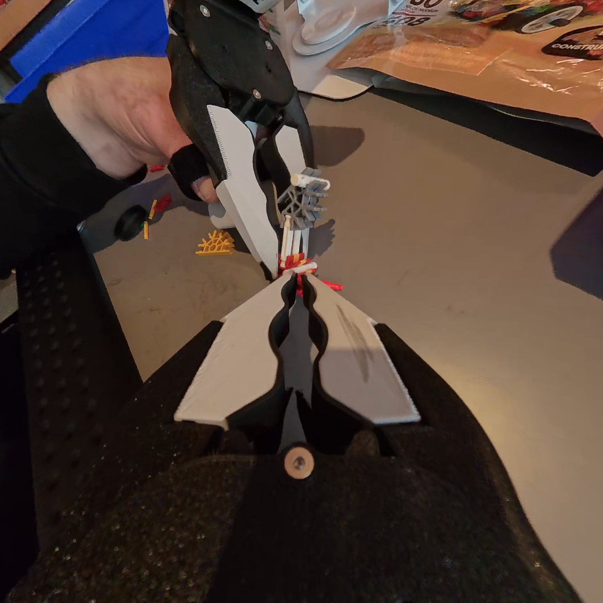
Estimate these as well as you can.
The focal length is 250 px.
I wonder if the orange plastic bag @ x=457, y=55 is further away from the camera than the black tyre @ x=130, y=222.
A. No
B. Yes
A. No
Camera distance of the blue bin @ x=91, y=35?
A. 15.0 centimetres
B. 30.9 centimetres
B. 30.9 centimetres
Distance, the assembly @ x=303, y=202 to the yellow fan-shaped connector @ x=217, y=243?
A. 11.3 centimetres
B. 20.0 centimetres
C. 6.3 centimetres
A. 11.3 centimetres
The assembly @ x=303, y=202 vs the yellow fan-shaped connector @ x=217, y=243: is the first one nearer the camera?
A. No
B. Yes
B. Yes
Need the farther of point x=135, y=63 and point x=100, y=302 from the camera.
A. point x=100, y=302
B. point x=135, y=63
A. point x=100, y=302
